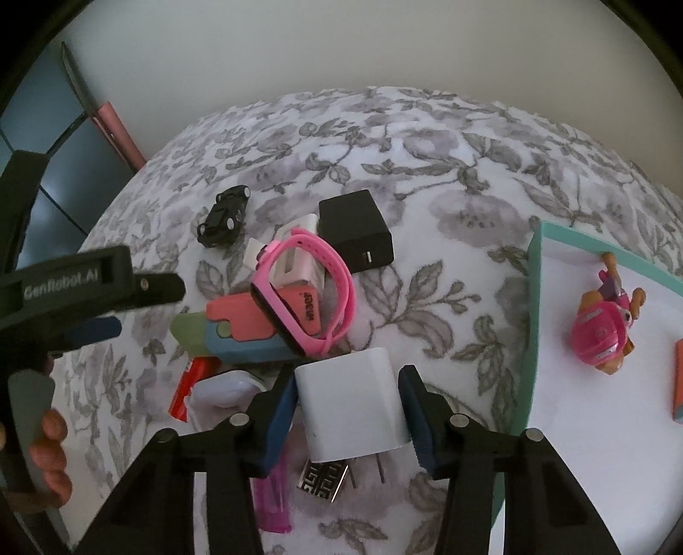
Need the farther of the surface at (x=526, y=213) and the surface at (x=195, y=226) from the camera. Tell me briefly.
The farther one is the surface at (x=195, y=226).
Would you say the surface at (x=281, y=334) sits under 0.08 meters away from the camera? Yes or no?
No
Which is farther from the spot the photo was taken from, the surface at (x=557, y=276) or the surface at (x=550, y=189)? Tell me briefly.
Farther: the surface at (x=550, y=189)
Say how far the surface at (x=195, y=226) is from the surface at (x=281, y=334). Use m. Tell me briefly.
Somewhere around 0.200 meters.
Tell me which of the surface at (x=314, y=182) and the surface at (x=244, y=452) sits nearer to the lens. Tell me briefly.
The closer one is the surface at (x=244, y=452).
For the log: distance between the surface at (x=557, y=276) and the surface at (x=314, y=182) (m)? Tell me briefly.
Close to 0.218 meters.
